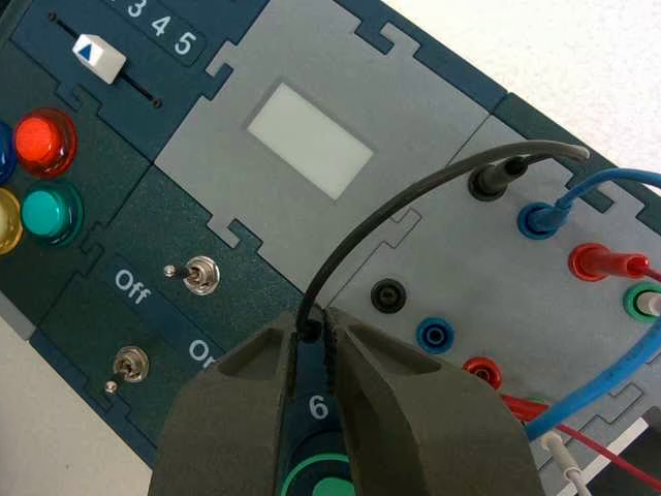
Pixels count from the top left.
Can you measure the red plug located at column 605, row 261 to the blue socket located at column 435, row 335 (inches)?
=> around 2.4 in
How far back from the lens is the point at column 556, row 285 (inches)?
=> around 6.7 in
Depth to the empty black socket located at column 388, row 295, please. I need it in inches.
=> around 6.9 in
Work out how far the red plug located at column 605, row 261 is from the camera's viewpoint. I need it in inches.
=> around 6.1 in
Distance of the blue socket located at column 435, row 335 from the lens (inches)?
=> around 6.9 in
